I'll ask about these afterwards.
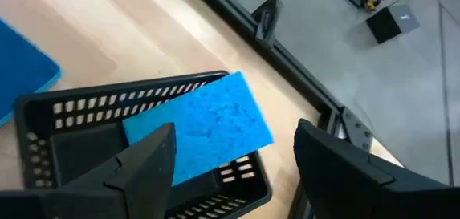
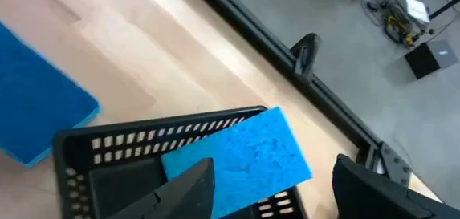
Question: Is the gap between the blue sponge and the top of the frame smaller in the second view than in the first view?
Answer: no

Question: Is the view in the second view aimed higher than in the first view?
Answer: yes

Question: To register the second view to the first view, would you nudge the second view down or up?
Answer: up

